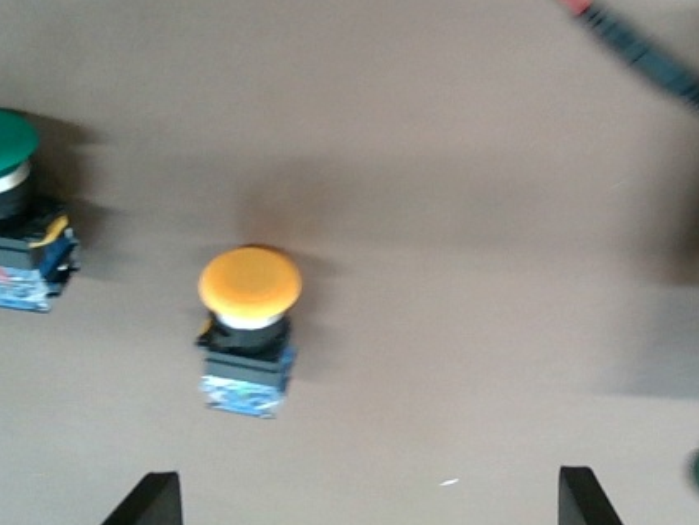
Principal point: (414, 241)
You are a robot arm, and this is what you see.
Q: What is the vector from the point where the gripper's fingertips close together to the yellow-orange button? Camera axes: x right, y up, z backward. Unit: inches.
A: (-2.2, 1.8, -3.7)
